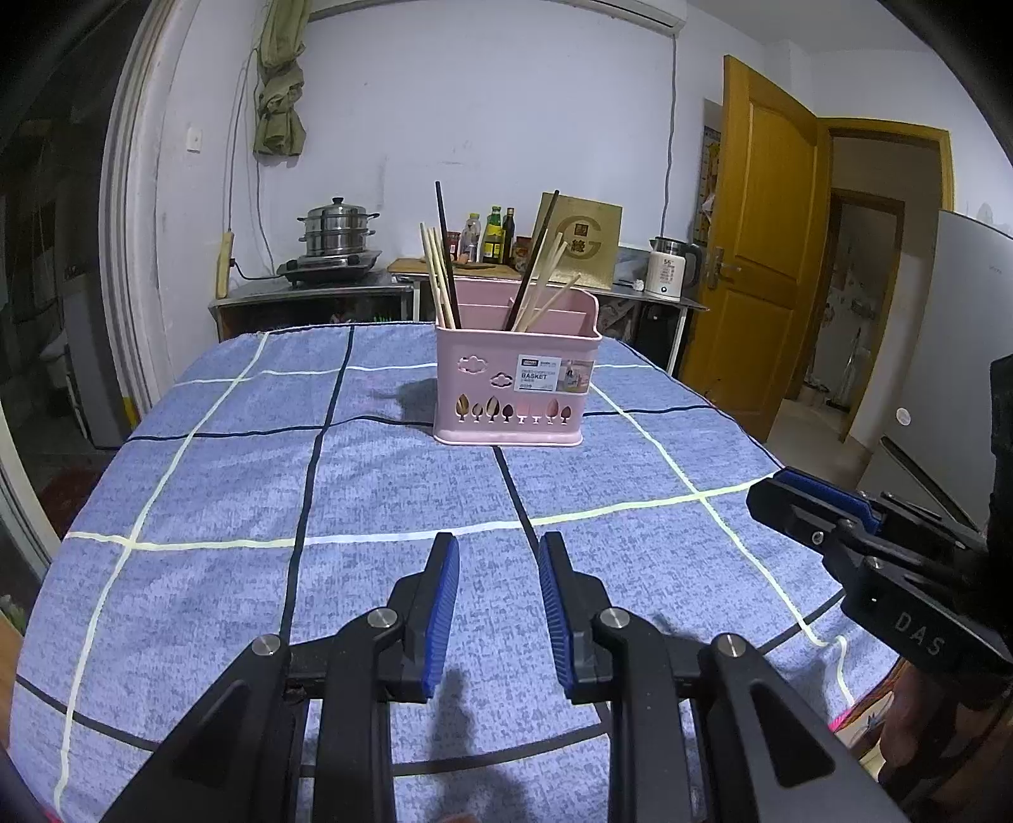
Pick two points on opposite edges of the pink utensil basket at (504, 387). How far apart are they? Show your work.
Real size ≈ 13.8 cm
Edges: (437, 360), (593, 364)
Apparent size = sqrt((593 - 437)^2 + (364 - 360)^2) = 156 px
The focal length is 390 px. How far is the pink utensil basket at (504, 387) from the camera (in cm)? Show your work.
Depth = focal length * real size / apparent size = 390 * 13.8 / 156 = 34.5 cm
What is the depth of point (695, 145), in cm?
131.7
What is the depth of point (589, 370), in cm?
34.3
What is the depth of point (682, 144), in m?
1.32
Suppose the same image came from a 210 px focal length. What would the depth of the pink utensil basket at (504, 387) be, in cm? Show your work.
Depth = focal length * real size / apparent size = 210 * 13.8 / 156 = 18.6 cm
